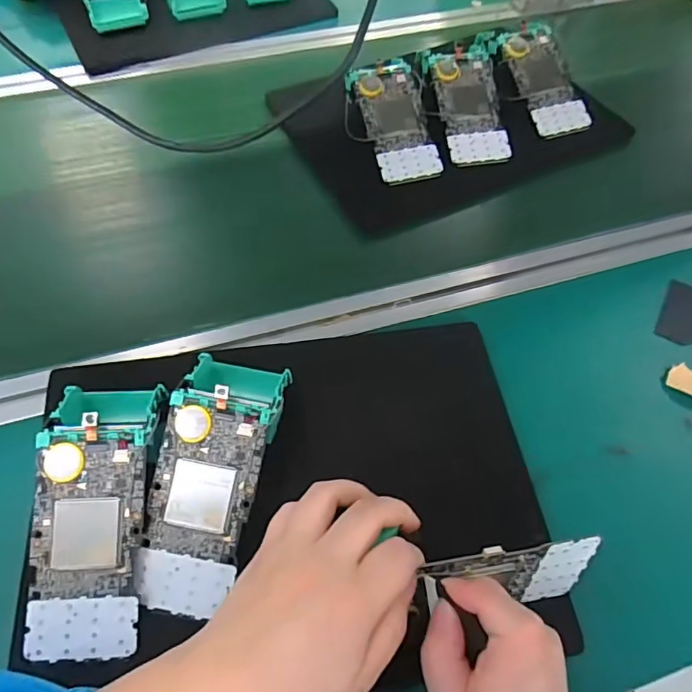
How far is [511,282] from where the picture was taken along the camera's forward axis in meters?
0.490

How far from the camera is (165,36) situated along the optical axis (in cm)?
69.4

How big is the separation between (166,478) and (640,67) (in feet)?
3.132

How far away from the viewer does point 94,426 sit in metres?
0.330

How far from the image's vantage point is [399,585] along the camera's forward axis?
0.252 metres

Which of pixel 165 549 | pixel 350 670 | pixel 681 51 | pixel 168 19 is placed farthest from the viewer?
pixel 681 51

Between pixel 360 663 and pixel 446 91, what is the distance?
0.553 metres

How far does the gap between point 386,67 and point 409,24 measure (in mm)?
225

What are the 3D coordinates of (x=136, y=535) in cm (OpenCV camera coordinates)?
(-13.1, 11.9, 31.8)

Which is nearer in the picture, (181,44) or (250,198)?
(181,44)

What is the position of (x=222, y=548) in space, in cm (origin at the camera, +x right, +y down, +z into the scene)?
(-7.9, 12.9, 32.3)

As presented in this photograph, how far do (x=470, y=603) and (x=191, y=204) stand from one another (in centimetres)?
92.6

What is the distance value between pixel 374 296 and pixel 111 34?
506mm

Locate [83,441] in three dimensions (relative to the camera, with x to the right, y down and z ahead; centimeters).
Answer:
(-16.8, 6.1, 32.8)

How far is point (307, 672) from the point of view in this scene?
22.2 centimetres

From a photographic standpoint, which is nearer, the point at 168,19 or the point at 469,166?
the point at 469,166

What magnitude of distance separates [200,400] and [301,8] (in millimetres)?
626

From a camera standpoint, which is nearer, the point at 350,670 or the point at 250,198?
the point at 350,670

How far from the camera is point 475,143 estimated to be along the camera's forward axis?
567 mm

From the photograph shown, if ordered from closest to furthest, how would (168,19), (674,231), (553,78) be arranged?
(674,231)
(553,78)
(168,19)

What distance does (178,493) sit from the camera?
0.330m

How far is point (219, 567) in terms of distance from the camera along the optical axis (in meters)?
0.319

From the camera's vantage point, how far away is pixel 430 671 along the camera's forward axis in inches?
10.01
